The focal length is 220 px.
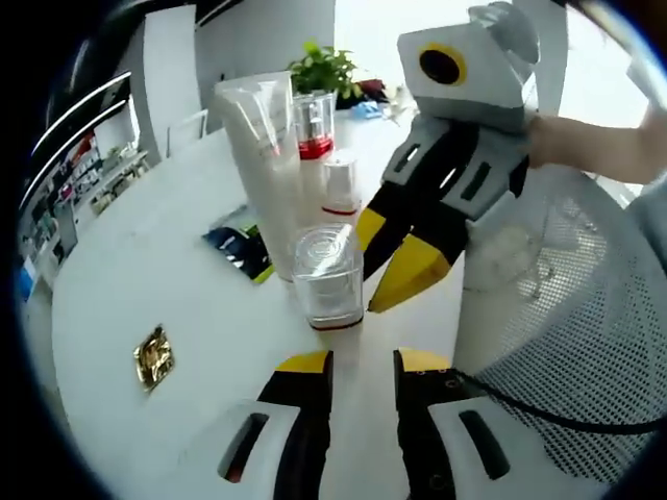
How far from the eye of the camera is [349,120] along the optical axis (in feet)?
2.394

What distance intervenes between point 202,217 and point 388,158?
386 mm

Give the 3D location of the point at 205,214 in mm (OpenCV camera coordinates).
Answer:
(-258, -73, 312)

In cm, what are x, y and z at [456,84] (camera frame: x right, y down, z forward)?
(5.2, -8.9, 7.9)

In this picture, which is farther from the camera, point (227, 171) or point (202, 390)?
point (227, 171)

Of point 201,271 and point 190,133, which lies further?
point 190,133

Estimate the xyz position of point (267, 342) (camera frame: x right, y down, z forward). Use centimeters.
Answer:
(-7.8, 7.6, 17.4)

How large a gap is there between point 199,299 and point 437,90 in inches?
11.18

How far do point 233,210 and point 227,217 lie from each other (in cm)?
1.8

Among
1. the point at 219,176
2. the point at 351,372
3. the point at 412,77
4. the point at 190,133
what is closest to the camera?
the point at 412,77

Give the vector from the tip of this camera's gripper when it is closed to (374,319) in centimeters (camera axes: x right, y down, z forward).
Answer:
(2.0, 0.6, 6.9)

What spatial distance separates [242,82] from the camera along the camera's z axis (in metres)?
0.073

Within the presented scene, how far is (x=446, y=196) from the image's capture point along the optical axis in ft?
0.340

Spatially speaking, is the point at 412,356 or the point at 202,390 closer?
the point at 412,356

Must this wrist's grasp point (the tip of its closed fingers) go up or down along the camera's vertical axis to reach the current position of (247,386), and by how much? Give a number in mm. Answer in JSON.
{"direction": "down", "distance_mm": 58}

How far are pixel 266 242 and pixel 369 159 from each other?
358 mm

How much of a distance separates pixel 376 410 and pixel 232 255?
0.750 feet

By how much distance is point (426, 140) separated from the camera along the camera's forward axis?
121 mm

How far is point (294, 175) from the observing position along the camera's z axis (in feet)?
0.440

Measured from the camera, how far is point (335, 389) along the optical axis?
0.490ft

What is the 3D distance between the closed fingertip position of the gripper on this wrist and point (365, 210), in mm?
79

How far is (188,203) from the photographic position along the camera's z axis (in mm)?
343

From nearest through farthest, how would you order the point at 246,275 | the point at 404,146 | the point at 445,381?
the point at 445,381
the point at 404,146
the point at 246,275

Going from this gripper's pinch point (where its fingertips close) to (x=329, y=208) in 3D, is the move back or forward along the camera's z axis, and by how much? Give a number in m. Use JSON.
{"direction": "forward", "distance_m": 0.039}

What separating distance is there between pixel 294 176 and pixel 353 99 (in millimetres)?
999

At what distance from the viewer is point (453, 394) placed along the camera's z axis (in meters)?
0.065

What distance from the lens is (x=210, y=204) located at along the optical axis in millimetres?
332
